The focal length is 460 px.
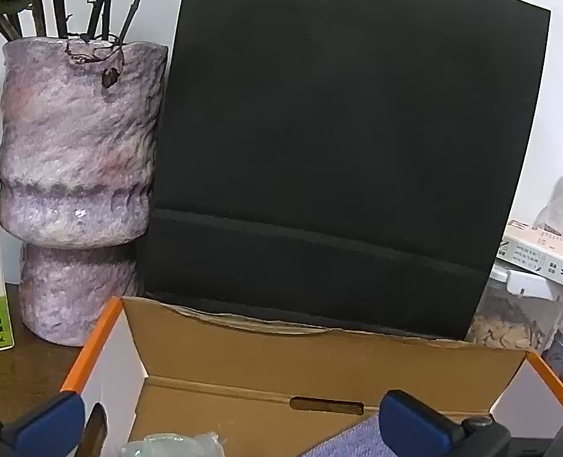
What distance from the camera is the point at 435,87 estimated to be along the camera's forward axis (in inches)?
11.20

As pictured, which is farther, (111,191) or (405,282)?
(405,282)

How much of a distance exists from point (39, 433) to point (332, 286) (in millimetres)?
251

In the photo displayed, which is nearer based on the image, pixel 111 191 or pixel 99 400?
pixel 99 400

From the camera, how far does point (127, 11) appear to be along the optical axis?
359mm

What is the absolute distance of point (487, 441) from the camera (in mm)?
84

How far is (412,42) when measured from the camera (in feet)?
0.911

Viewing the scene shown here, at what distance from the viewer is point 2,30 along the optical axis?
0.259 meters

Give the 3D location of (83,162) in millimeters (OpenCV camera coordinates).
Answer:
(-127, -45, 279)

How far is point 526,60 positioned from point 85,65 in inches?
11.40

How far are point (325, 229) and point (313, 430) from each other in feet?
0.462

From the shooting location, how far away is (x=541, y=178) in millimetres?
428

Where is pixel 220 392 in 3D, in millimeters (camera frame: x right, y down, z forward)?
(-43, 119, 318)

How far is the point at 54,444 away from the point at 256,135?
0.232 meters

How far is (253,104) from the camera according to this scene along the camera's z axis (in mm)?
291

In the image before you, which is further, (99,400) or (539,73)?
(539,73)

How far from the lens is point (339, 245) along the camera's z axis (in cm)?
31.9
